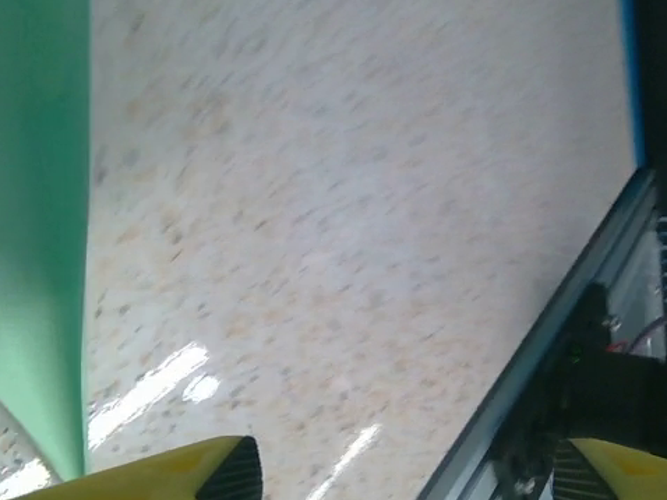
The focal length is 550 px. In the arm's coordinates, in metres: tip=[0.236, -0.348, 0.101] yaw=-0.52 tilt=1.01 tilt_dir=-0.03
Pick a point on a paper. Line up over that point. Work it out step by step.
Paper: pixel (16, 182)
Spot straight below the gripper: (130, 375)
Offset right in the image: about -0.026 m
Offset up in the image: about 0.051 m
Image right, in the arm's axes = (cos(yaw), sin(yaw)) = (cos(-0.52), sin(-0.52)) = (0.868, -0.497)
Image up, in the arm's axes = (-sin(yaw), cos(yaw)) = (0.497, 0.868)
Move = offset right * image right + offset up * image up = -0.026 * (0.868, -0.497) + 0.051 * (0.497, 0.868) = (0.003, 0.057) m
Target = tip + move = (0.236, -0.348) + (0.003, 0.057) = (0.239, -0.291) m
Distance to move = sqrt(0.003^2 + 0.057^2) = 0.057 m
Lined up before moving (within 0.02 m)? 0.057 >= 0.02, so no
